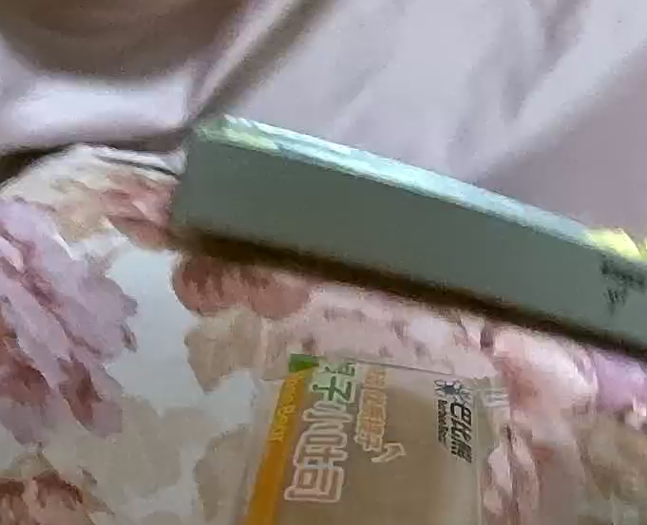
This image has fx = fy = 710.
Between point x=3, y=390 and point x=595, y=156, the nearer to the camera turns out to be point x=3, y=390.
Looking through the camera, point x=2, y=22 is about 13.1 inches away.
Of point x=637, y=386 and point x=10, y=278, nearest the camera position is point x=10, y=278.
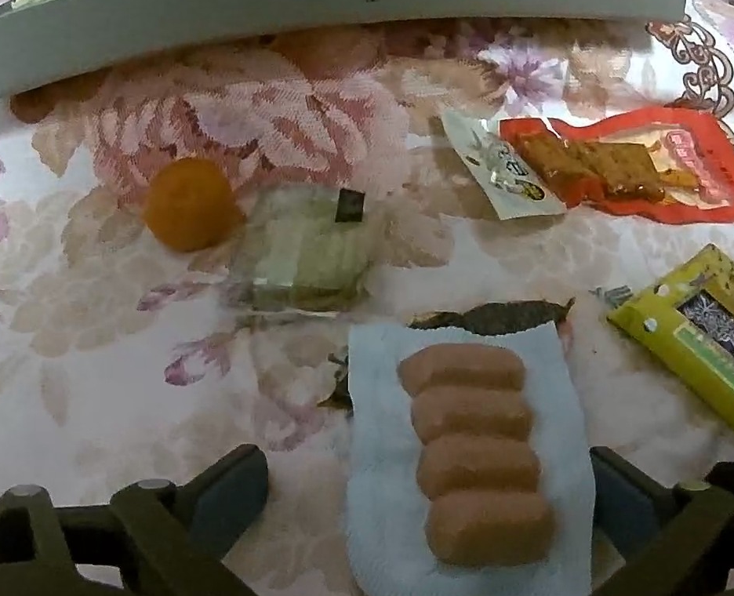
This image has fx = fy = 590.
Between point x=437, y=457 and point x=557, y=146, the nearer to the camera turns out to be point x=437, y=457.
Looking through the camera, point x=306, y=584 is about 5.1 inches away.
Of point x=575, y=299 and point x=669, y=73, nearest the camera position is point x=575, y=299.
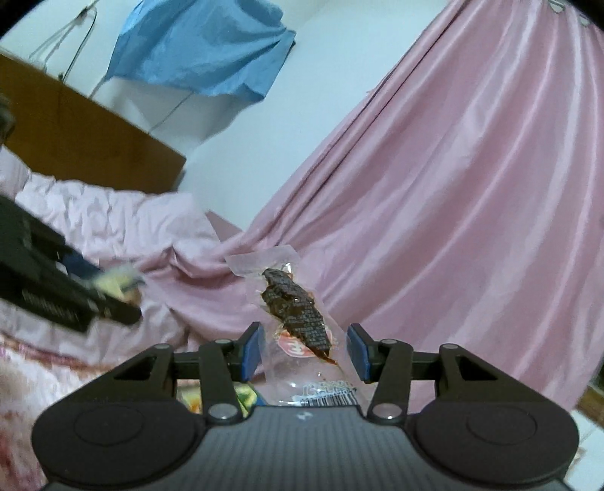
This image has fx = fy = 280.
Between point x=521, y=197 and point x=223, y=106, the nearer to the camera turns out to be point x=521, y=197.
Looking through the camera, point x=131, y=230 is about 30.6 inches away.
Of point x=491, y=293 and point x=445, y=211, nearest the camera position is point x=491, y=293.
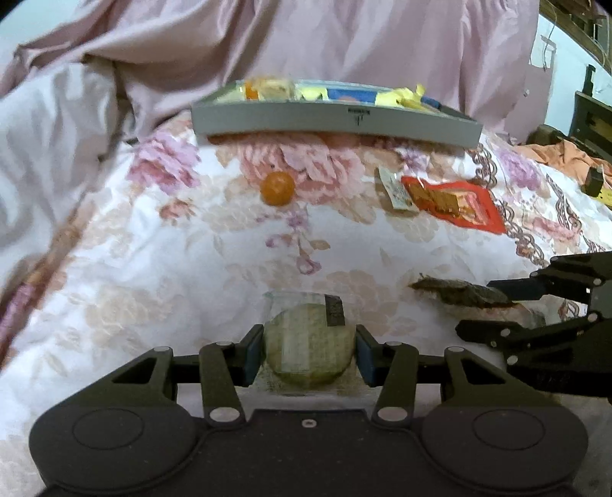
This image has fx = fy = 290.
Between point x=528, y=240 and point x=292, y=334, the nearer to the camera turns out to be point x=292, y=334.
Looking through the camera, point x=375, y=225 is about 11.0 inches away.
Of point x=443, y=410 and point x=224, y=148, nearest the camera position is point x=443, y=410.
